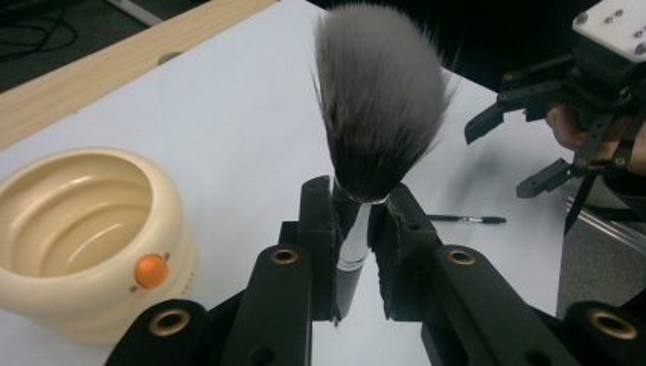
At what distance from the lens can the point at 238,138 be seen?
0.35 metres

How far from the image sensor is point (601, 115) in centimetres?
25.9

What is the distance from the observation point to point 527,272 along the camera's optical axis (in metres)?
0.33

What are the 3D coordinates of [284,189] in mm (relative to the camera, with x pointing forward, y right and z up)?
(329, -39, -7)

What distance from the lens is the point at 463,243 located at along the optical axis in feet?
1.08

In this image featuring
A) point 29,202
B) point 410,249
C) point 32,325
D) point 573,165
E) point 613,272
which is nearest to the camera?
point 410,249

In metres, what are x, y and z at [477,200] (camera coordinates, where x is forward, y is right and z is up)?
(0.367, 0.172, -0.019)

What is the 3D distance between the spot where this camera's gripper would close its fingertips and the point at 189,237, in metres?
0.16

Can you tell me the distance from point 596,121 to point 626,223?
1446mm

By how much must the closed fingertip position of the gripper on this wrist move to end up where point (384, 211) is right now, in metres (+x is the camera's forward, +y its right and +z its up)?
(-0.022, 0.007, 0.000)

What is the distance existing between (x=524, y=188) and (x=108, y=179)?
310 mm

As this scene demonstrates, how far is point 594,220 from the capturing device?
1.27 meters

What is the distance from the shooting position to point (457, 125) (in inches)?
17.12

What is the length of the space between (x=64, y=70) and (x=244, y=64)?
212mm

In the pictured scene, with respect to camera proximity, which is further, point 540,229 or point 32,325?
point 540,229

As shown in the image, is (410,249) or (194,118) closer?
(410,249)

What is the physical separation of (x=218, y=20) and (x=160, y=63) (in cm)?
12.9

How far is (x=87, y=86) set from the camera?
387 millimetres

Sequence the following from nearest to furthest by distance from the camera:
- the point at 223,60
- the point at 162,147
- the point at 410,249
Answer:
the point at 410,249, the point at 162,147, the point at 223,60

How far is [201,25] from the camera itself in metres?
0.49

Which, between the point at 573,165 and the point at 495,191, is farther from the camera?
the point at 495,191

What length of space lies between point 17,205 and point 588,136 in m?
0.39

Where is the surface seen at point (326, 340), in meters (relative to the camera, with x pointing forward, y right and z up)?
(0.256, 0.003, -0.122)

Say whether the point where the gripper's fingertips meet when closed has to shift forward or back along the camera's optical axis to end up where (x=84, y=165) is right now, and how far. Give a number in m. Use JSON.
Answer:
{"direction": "forward", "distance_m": 0.093}

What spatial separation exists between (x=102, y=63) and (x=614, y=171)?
543mm

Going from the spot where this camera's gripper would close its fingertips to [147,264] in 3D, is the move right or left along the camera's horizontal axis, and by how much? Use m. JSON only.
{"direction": "left", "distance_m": 0.102}

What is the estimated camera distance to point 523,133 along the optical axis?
452 mm
